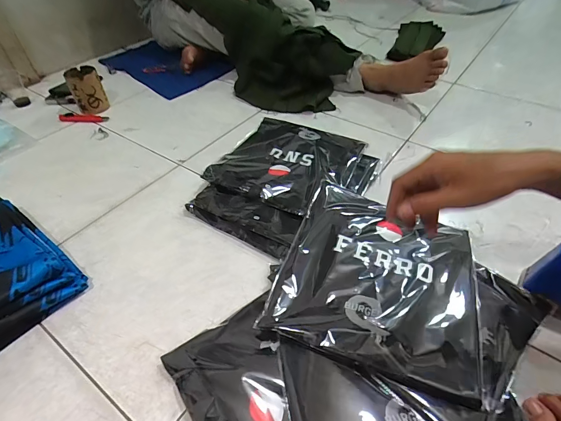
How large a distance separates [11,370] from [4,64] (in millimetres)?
983

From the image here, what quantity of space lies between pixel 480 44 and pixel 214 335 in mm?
1465

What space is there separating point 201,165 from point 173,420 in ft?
1.730

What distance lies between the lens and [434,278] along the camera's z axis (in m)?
0.536

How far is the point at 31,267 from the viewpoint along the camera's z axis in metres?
0.503

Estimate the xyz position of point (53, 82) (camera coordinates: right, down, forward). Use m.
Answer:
(-0.761, -0.429, 1.133)

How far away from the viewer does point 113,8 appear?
4.188ft

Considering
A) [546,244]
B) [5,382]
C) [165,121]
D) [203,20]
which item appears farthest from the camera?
[203,20]

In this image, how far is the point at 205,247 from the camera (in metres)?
0.619

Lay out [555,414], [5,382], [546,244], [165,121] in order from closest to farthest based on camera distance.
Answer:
1. [555,414]
2. [5,382]
3. [546,244]
4. [165,121]

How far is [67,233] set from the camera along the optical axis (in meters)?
0.654

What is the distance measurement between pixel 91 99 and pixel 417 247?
93.7 cm

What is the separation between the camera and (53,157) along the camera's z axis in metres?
0.825

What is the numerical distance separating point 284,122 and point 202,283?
0.503m

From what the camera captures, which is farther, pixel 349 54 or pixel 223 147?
pixel 349 54

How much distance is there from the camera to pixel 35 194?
72.6cm

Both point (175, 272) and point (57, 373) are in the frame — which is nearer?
point (57, 373)

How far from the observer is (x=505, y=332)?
0.482 metres

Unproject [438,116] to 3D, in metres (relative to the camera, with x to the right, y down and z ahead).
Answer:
(0.522, -0.311, 1.113)

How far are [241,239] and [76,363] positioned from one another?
0.308m

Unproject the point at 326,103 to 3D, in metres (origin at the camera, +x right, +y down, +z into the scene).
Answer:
(0.135, -0.315, 0.995)

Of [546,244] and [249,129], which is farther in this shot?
[249,129]

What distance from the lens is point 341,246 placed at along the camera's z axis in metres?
0.566
